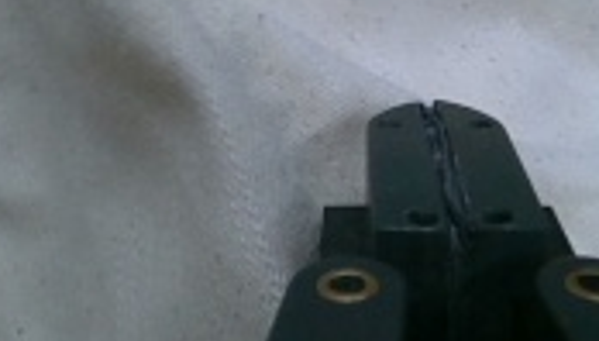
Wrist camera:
**Question:** how much behind the point at (518, 191) is the point at (328, 12)
Report lengths in millimeters. Roughly is fine.
**Answer:** Approx. 76 mm.

**Question:** Please verify whether the lens is less than 30 mm from the point at (387, 332). Write 1 for yes and 0 for no.
**Answer:** 0

**Question:** Can you tell if the point at (318, 325) is closer to the camera than the point at (352, 235)? Write 1 for yes and 0 for no.
**Answer:** 1

**Question:** Camera distance of the point at (349, 94)? Report lengths in millimeters. Roughly is fine.
**Answer:** Approx. 145 mm.

**Question:** Does the gap between the lens and the point at (487, 335) exceed 100 mm? Write 1 for yes and 0 for no.
**Answer:** 0

**Question:** Please compute the straight-line distance between the point at (387, 332) and the point at (328, 12). Report lengths in millimeters. Roughly is fine.
**Answer:** Approx. 107 mm.

